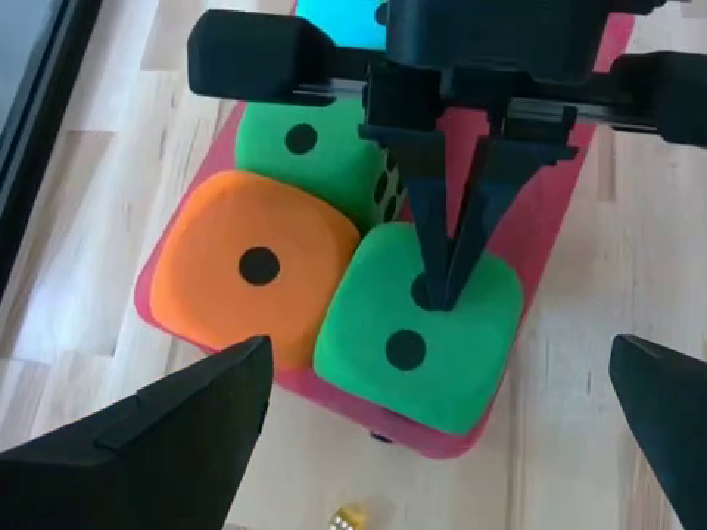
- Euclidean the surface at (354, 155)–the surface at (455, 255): 8.1 cm
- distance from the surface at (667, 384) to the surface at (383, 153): 17.4 cm
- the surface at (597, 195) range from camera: 27.6 cm
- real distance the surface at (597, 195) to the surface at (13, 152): 40.6 cm
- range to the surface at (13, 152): 37.1 cm
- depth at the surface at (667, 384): 8.2 cm
